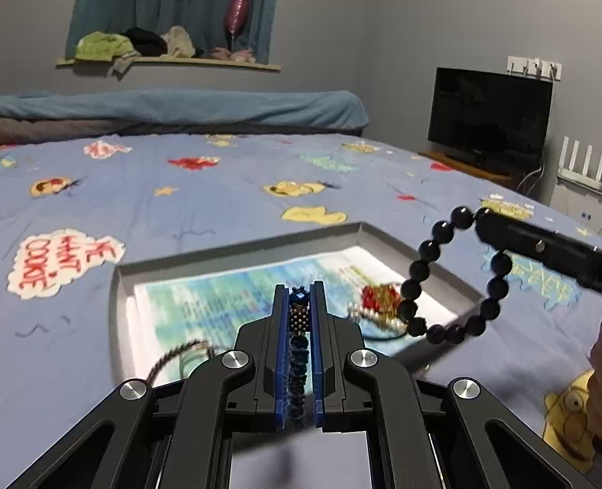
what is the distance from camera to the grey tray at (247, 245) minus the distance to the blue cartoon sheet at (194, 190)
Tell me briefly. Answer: Roughly -234 mm.
